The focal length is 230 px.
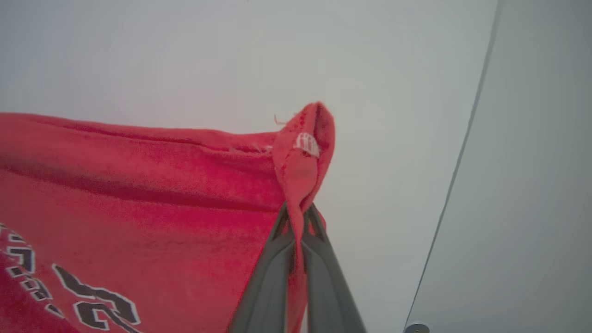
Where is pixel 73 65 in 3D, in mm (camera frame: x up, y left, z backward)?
(114, 253, -247)

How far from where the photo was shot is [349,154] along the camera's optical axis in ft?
0.836

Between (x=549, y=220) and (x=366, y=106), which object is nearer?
(x=366, y=106)

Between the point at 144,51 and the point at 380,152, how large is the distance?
281 millimetres

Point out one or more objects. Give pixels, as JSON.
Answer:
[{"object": "garment", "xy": [139, 185]}]

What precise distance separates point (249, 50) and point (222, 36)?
0.032 meters

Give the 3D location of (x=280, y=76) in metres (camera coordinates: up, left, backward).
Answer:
(0.096, 0.016, -0.244)

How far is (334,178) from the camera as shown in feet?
0.874

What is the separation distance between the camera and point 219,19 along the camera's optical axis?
23.5cm

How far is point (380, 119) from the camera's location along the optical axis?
0.790 ft

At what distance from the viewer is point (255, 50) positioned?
0.244 m

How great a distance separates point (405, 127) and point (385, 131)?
0.90 inches

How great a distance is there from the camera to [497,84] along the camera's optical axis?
0.267 m

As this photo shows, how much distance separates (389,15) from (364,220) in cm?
23.2

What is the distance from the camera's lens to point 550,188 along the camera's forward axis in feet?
0.922

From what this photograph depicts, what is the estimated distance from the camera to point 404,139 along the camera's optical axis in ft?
0.813
